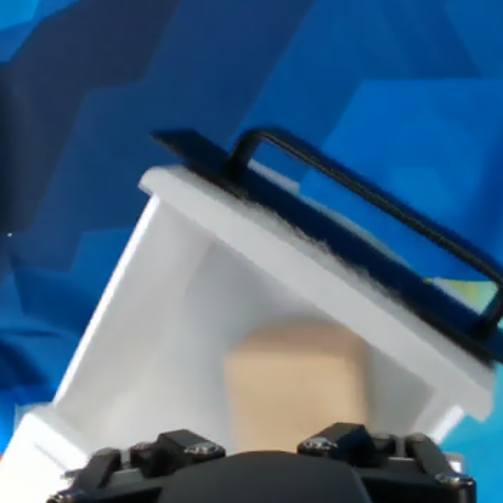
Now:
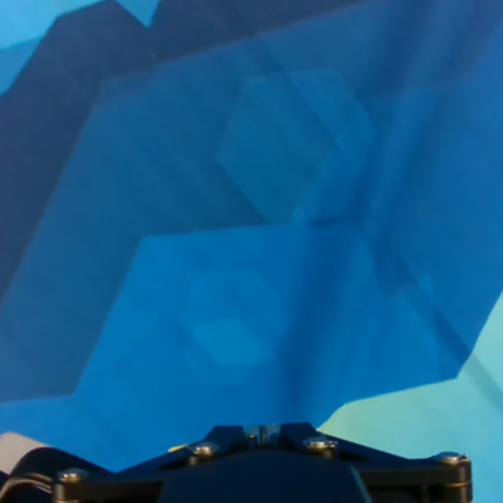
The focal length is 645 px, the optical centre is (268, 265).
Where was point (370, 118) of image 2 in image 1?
out of view
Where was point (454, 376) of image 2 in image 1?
out of view
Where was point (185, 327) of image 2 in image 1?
[384, 173]
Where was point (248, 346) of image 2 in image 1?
[439, 198]
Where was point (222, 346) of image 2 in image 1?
[415, 195]
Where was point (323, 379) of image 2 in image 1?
out of view
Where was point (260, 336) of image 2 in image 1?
[451, 190]
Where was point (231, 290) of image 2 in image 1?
[432, 142]
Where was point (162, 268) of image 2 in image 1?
[372, 115]
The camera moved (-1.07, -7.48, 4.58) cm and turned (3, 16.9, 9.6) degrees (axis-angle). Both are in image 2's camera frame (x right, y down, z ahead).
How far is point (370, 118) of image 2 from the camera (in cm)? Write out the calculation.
Match in image 1: out of view, so can't triangulate
Depth by eye: about 34.5 cm
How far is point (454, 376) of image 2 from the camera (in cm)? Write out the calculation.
Match in image 1: out of view, so can't triangulate
Depth by eye: about 37.7 cm
